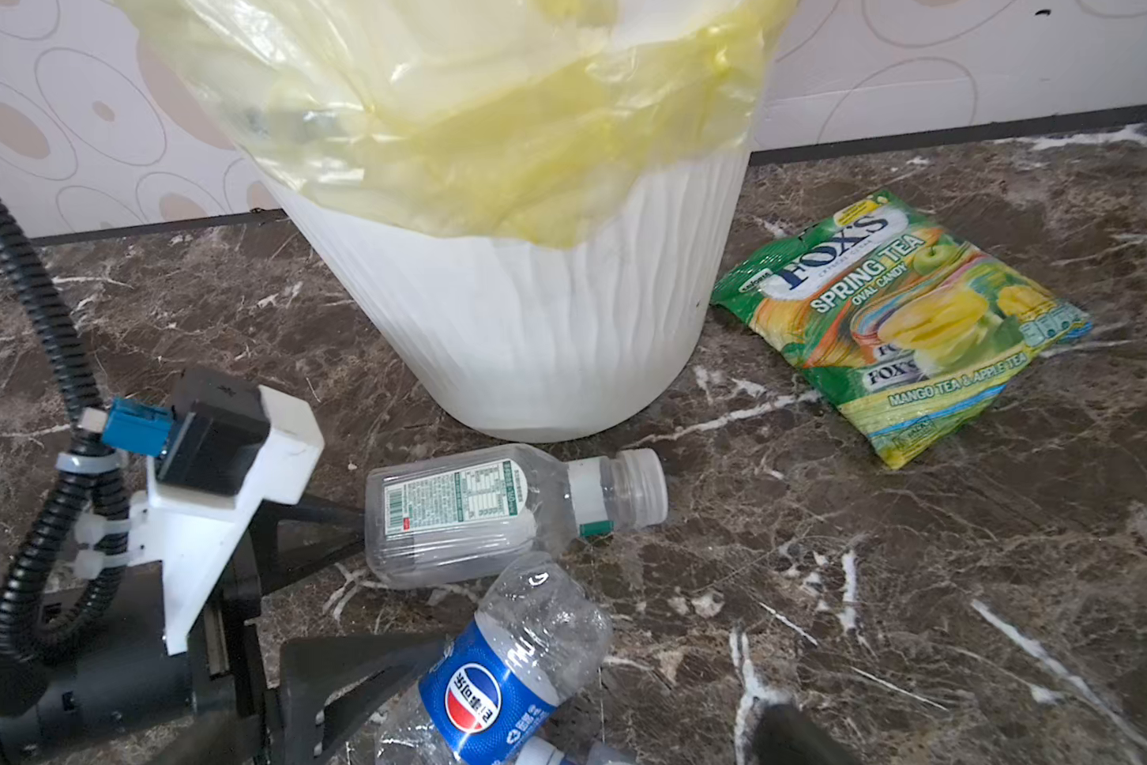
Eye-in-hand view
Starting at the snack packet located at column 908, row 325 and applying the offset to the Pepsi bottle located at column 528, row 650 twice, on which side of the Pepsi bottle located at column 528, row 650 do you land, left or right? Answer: Left.
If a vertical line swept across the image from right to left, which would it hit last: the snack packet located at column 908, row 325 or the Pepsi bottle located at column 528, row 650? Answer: The Pepsi bottle.
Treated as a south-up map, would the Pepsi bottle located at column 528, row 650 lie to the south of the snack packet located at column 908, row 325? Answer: No.
